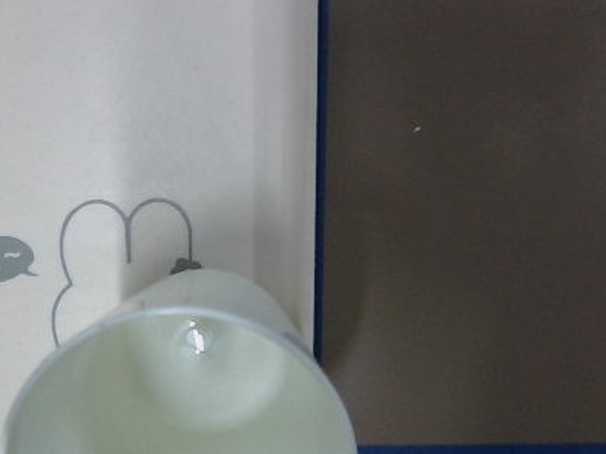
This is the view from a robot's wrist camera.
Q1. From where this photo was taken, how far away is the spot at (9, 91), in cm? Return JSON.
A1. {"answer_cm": 21.6}

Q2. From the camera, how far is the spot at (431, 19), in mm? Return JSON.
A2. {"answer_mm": 222}

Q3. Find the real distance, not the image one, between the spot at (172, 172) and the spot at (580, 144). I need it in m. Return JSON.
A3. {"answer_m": 0.130}

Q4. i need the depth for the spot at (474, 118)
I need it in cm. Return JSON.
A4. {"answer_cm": 22.8}

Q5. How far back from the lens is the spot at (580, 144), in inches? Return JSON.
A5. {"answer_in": 9.1}

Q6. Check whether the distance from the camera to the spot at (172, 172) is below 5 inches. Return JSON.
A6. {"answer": false}

